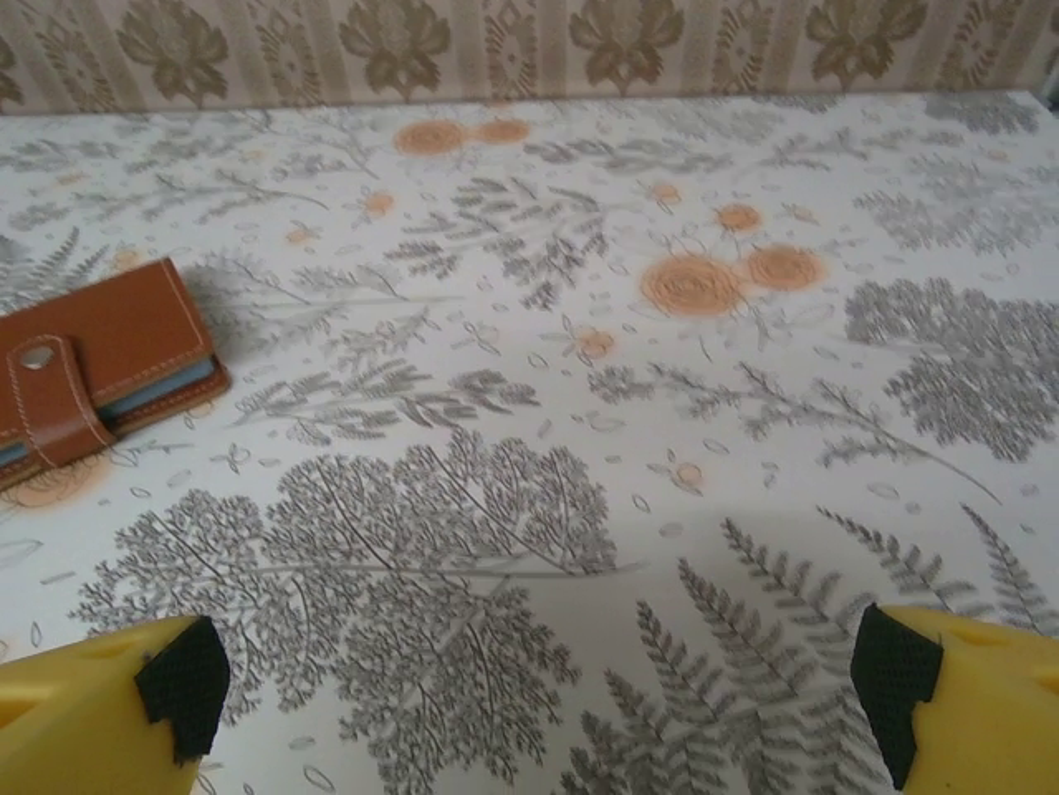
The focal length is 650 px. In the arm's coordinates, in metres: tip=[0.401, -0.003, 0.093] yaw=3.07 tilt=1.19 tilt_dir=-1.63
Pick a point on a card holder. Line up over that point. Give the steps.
Card holder: pixel (100, 368)
Going straight down, the gripper lands at: (555, 778)
Gap right in the image: about -0.152 m
Gap up in the image: about 0.122 m
Image right, in the arm's axes = (cos(yaw), sin(yaw)) = (cos(3.07), sin(3.07)) = (-0.997, 0.072)
Image up, in the arm's axes = (-sin(yaw), cos(yaw)) = (-0.072, -0.997)
Move = gap right * image right + gap up * image up = -0.152 * (-0.997, 0.072) + 0.122 * (-0.072, -0.997) = (0.143, -0.133) m
Target = tip + move = (0.401, -0.003) + (0.143, -0.133) = (0.544, -0.136) m
Length of the move = sqrt(0.143^2 + (-0.133)^2) = 0.195 m
Already lined up (within 0.02 m)? 0.195 >= 0.02, so no
